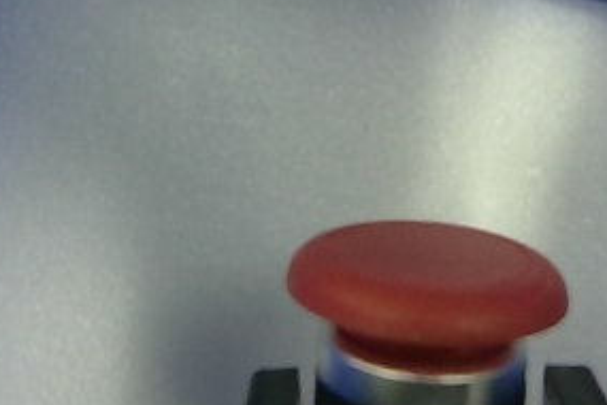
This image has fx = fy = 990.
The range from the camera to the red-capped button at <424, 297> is 13.9cm.
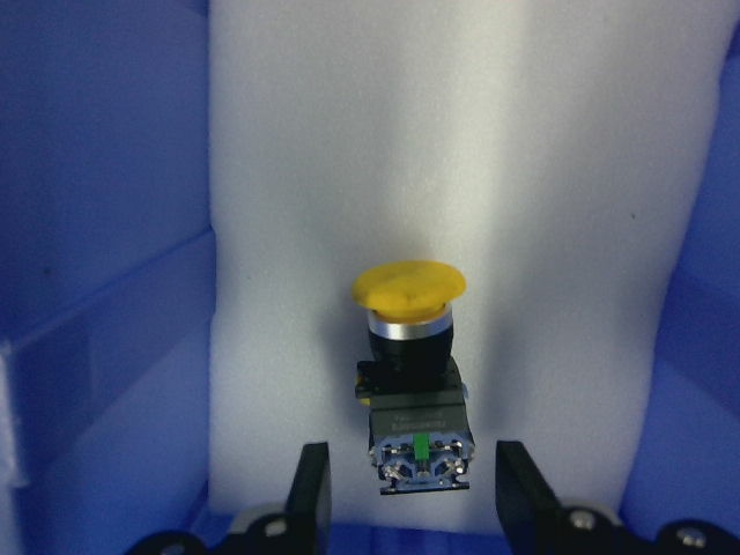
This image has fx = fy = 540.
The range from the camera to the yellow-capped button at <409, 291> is 17.6cm.
